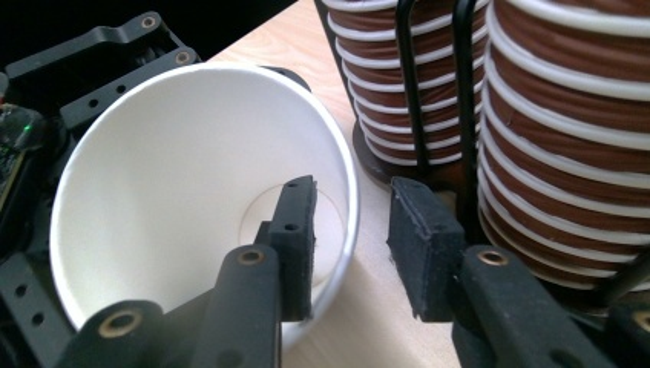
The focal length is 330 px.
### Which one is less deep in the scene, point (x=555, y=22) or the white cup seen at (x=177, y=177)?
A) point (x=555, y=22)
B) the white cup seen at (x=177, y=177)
A

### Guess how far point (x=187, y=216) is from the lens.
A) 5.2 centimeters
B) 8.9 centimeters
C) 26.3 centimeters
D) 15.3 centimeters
D

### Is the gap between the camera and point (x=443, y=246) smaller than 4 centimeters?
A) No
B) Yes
A

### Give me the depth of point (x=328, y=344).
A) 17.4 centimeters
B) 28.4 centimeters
A

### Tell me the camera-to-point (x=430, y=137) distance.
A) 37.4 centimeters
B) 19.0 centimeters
B

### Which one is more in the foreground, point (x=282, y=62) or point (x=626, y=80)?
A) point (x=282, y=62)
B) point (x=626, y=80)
B

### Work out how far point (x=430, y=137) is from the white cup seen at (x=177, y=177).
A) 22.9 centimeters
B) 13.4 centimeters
B

